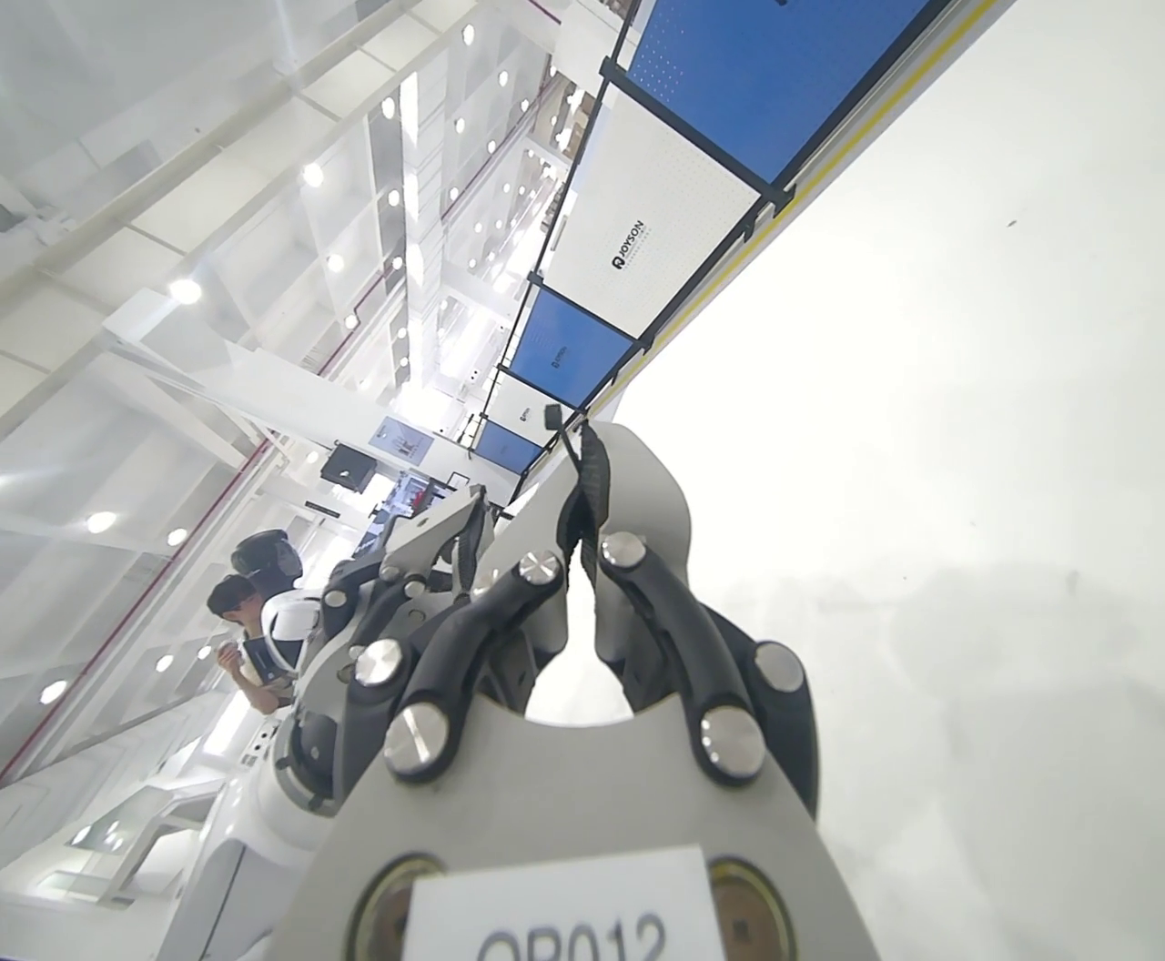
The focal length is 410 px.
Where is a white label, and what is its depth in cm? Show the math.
Pixel: (555, 901)
Endpoints: (410, 903), (713, 903)
Span in the image = 713 − 410 = 303 px
Actual span ≈ 3.5 cm
Depth = focal length × actual span ÷ span in the image = 410 × 3.5 ÷ 303 = 4.7 cm
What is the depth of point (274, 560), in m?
1.503
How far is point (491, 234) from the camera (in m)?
6.205
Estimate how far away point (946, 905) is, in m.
0.114
